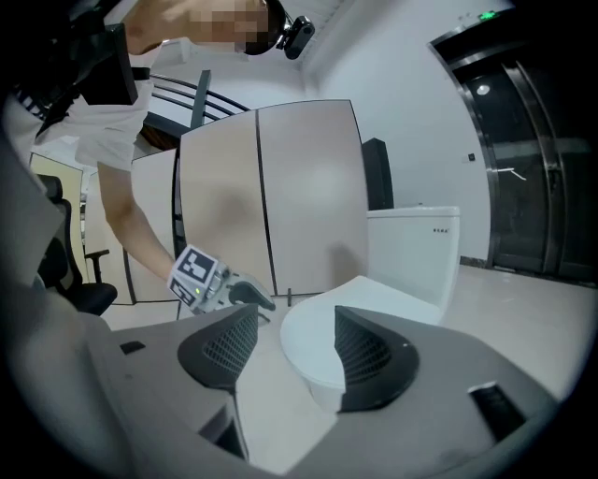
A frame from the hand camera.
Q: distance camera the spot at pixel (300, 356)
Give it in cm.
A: I'd say 26.8cm.
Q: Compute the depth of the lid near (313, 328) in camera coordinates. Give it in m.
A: The lid near (313, 328) sits about 0.357m away.
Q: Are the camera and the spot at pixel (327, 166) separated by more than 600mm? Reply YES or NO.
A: YES
